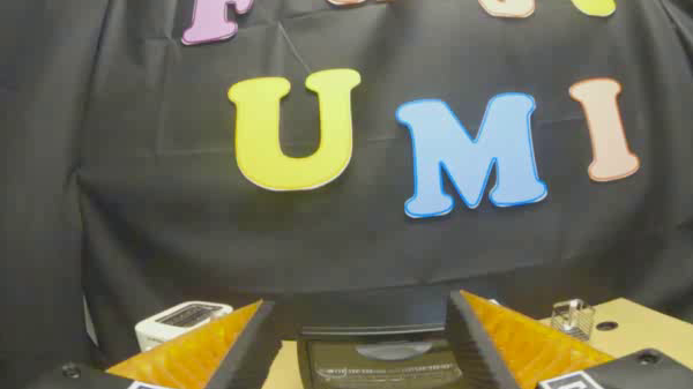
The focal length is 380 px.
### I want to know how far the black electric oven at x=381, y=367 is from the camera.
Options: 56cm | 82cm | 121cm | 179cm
56cm

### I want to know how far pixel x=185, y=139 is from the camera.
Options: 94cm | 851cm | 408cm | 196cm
94cm

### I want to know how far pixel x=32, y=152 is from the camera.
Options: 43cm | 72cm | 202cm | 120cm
72cm

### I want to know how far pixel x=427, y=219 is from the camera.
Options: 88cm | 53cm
88cm

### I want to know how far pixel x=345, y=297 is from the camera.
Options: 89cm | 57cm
89cm

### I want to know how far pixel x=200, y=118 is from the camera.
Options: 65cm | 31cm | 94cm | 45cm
94cm

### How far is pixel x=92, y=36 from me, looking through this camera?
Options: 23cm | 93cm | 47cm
93cm

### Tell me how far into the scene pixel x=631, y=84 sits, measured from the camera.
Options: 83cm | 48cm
83cm

